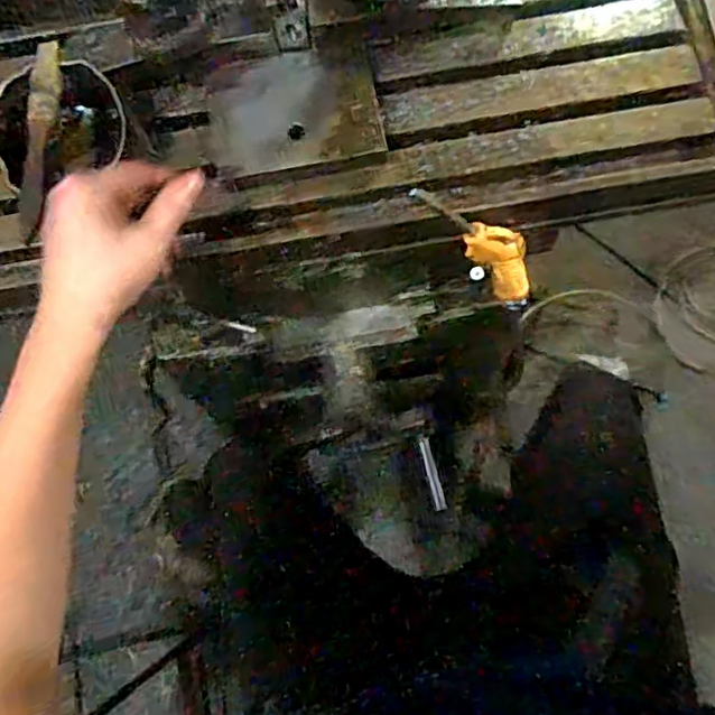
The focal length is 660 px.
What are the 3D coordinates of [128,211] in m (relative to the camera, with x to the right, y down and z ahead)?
(-0.133, -0.085, 0.385)

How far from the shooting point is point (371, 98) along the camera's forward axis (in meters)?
0.52

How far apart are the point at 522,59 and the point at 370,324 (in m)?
0.27

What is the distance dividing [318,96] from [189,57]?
101mm

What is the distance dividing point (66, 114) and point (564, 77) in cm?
38.8

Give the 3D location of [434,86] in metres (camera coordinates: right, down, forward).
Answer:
(0.061, -0.216, 0.529)

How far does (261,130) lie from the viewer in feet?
1.69

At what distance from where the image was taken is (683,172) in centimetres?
52.3

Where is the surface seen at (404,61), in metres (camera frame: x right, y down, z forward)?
(0.037, -0.237, 0.529)

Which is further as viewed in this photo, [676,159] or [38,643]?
[676,159]

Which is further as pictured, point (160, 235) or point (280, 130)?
point (280, 130)

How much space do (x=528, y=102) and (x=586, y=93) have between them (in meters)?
0.04

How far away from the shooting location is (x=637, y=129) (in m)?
0.51

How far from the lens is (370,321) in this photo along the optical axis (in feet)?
2.16

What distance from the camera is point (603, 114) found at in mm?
506

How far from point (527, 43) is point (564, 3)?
0.05 m

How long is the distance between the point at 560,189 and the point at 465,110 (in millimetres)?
100

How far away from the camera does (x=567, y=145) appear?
51.8 centimetres

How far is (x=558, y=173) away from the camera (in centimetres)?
53.1

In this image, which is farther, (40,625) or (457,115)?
(457,115)

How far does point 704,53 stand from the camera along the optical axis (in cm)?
55.8
